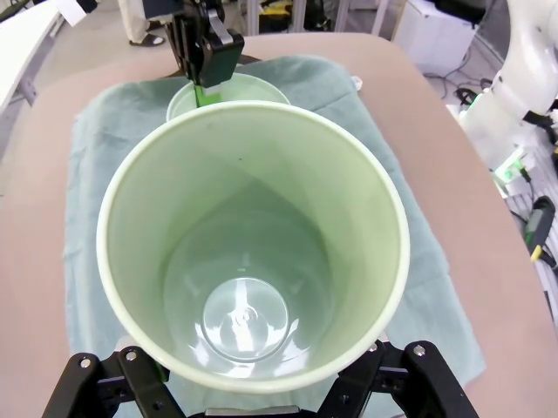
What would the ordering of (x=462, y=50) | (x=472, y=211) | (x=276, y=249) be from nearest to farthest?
(x=276, y=249) < (x=472, y=211) < (x=462, y=50)

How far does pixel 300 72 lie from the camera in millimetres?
365

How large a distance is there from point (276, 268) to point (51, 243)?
0.241 m

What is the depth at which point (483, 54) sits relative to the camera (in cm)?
220.2

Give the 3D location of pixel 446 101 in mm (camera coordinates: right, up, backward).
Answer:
(1135, 744, -1752)

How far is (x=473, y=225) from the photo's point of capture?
29.7 cm

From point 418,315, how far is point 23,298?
364 millimetres

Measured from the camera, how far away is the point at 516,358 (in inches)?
8.93

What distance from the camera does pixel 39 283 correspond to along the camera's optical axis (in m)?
0.243

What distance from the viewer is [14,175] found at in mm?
301

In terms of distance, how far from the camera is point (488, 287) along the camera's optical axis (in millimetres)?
263

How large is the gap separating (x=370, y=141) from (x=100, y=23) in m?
2.941

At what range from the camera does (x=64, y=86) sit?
38.2 centimetres

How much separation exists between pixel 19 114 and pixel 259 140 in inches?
92.18

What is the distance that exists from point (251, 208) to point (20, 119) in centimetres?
226.7

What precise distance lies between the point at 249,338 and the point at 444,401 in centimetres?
12.1

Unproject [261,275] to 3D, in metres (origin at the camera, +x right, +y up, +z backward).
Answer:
(-0.006, -0.036, -0.187)

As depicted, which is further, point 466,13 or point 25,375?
point 466,13

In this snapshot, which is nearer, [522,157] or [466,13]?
[522,157]

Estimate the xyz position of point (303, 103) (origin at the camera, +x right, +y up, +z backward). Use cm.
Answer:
(3.6, 13.0, -34.8)

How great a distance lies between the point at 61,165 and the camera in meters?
0.310

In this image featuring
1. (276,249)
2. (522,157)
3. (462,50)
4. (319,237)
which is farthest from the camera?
(462,50)

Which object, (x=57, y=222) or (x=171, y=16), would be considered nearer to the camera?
(x=171, y=16)
